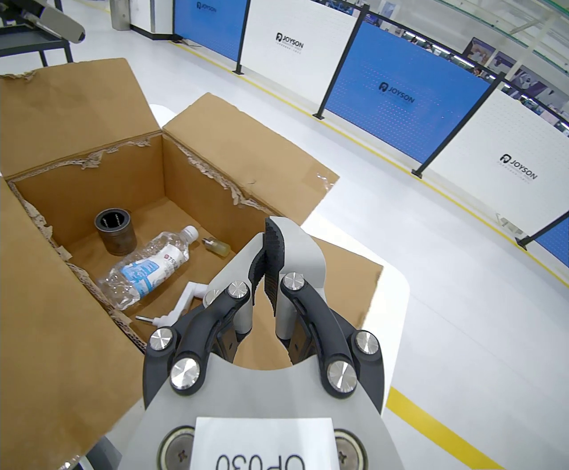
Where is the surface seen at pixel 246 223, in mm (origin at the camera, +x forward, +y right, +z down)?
(380, -40, -16)

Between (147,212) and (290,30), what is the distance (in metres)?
3.08

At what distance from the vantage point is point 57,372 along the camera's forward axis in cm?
15.2

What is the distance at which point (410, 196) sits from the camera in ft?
6.84

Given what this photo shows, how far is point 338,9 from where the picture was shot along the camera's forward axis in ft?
6.69

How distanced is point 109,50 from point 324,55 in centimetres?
258.2

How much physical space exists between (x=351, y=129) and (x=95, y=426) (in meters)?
3.13

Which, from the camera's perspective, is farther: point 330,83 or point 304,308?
point 330,83

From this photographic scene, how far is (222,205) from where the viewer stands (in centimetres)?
39.3

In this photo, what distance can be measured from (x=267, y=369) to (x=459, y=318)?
161.7 cm

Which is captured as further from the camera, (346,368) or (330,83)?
(330,83)

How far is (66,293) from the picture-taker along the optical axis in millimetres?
186

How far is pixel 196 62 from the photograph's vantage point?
9.388 feet

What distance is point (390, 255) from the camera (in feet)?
4.86

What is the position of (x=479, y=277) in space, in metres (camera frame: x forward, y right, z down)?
(1.603, 1.754, 0.357)

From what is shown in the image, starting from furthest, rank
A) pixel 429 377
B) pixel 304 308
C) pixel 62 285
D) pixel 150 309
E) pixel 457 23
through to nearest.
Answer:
1. pixel 457 23
2. pixel 429 377
3. pixel 150 309
4. pixel 62 285
5. pixel 304 308

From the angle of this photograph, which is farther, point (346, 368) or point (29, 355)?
point (29, 355)

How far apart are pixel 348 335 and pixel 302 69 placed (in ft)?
10.67

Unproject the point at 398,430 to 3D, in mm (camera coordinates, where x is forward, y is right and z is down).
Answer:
(832, 564, 831)

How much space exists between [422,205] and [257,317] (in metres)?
2.33

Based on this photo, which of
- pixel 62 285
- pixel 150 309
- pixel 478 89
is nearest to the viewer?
pixel 62 285

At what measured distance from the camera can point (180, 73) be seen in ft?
8.16

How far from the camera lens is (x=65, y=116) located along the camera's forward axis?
287mm
